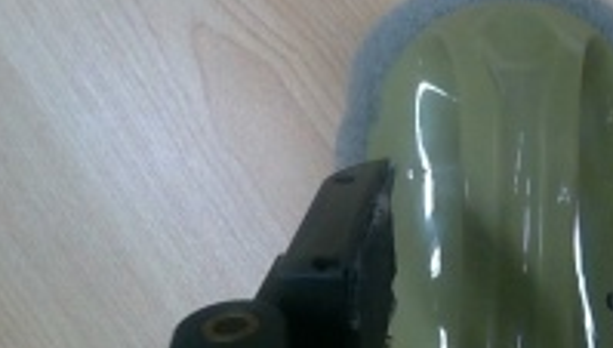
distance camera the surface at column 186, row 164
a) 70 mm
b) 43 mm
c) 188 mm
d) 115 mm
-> c
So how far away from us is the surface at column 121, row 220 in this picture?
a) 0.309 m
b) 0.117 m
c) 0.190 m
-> c
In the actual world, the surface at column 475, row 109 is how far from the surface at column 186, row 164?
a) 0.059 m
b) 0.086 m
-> b
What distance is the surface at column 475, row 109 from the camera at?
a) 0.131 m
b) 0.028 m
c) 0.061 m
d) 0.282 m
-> a
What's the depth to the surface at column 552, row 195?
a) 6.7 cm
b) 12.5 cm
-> b
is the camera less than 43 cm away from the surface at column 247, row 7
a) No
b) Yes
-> b
